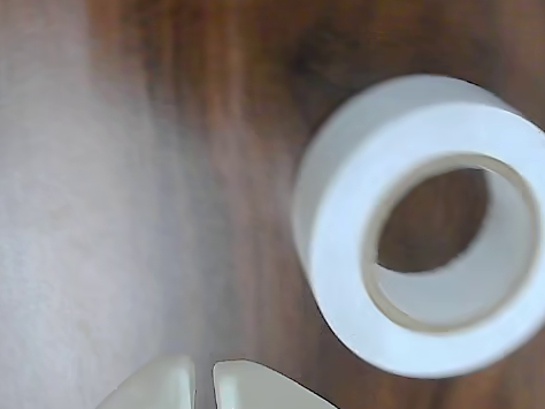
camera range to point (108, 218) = 6.6 inches
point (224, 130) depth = 6.4 inches
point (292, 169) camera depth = 6.6 inches
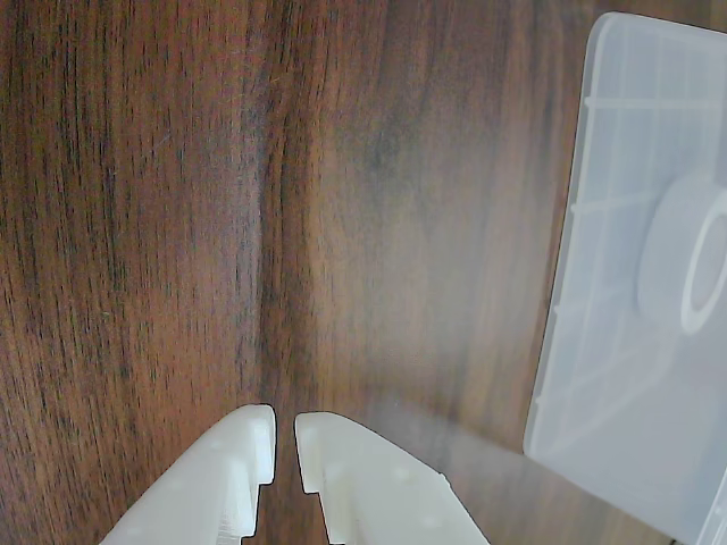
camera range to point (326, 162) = 5.0 inches
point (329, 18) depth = 4.6 inches
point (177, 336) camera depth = 4.7 inches
